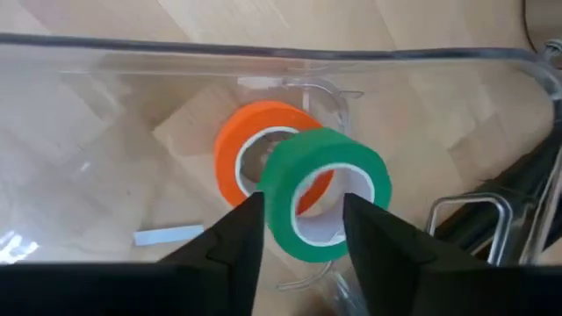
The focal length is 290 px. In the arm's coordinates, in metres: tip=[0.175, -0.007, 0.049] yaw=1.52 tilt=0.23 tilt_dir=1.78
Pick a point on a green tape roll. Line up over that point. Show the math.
Green tape roll: at (320, 150)
Spot straight below the gripper: (272, 155)
Error right in the image ≈ 0.006 m
Error up in the image ≈ 0.019 m
Image right, in the arm's axes = (cos(yaw), sin(yaw)) = (cos(1.52), sin(1.52)) = (0.051, 0.999)
Image up, in the arm's axes = (-sin(yaw), cos(yaw)) = (-0.999, 0.051)
Move = error right · image right + error up · image up = 0.006 · (0.051, 0.999) + 0.019 · (-0.999, 0.051) = (-0.019, 0.007) m
Target = tip + move = (0.175, -0.007) + (-0.019, 0.007) = (0.156, 0.000) m
Length of the move = √((-0.019)² + 0.007²) = 0.02025 m
Lined up already (within 0.02 m)? 0.02025 ≥ 0.02, so no
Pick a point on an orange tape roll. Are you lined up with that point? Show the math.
Orange tape roll: at (264, 118)
Spot straight below the gripper: (272, 155)
Error right in the image ≈ -0.009 m
Error up in the image ≈ 0.027 m
Image right, in the arm's axes = (cos(yaw), sin(yaw)) = (cos(1.52), sin(1.52)) = (0.051, 0.999)
Image up, in the arm's axes = (-sin(yaw), cos(yaw)) = (-0.999, 0.051)
Move = error right · image right + error up · image up = -0.009 · (0.051, 0.999) + 0.027 · (-0.999, 0.051) = (-0.027, -0.008) m
Target = tip + move = (0.175, -0.007) + (-0.027, -0.008) = (0.148, -0.015) m
Length of the move = √((-0.027)² + (-0.008)²) = 0.028 m
Lined up (within 0.02 m)? 0.028 ≥ 0.02, so no
